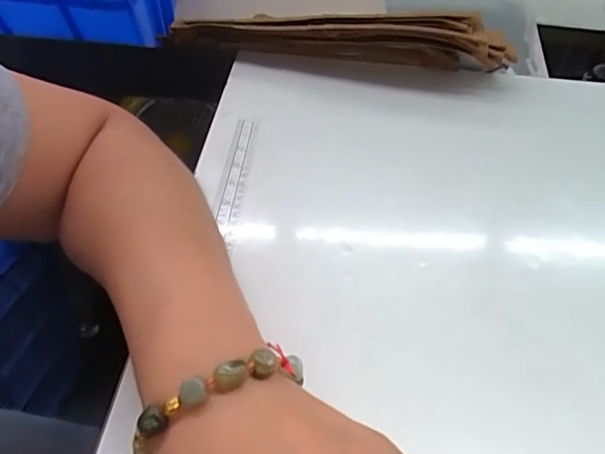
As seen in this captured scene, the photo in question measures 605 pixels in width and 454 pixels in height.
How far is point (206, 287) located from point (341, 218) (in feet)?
1.35

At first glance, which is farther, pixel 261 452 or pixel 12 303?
pixel 12 303

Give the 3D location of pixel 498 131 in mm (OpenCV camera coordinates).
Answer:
(206, -100, 482)

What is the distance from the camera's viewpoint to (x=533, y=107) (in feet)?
1.64

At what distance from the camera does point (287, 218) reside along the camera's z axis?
2.104 feet

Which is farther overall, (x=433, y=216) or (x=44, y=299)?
(x=44, y=299)

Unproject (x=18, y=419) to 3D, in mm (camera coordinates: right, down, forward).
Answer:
(-214, 145, 378)

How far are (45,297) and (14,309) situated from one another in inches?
2.85

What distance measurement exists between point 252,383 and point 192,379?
23 mm

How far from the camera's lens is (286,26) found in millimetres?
515

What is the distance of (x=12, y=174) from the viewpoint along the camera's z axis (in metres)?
0.25

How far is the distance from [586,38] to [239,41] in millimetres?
655

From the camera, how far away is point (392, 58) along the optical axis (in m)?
0.56

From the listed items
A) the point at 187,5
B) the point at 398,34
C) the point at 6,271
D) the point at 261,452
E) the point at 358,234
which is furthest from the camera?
the point at 187,5

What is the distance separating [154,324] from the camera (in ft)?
0.68

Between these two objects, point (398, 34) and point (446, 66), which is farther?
point (446, 66)

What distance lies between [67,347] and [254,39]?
772mm

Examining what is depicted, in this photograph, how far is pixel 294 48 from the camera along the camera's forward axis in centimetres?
54.5

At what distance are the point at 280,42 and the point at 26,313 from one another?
0.61m

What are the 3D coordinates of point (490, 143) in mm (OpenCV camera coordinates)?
(197, -88, 484)

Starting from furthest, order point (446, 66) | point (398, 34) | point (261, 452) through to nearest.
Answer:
point (446, 66), point (398, 34), point (261, 452)

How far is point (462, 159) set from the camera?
497 millimetres

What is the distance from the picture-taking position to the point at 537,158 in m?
0.48
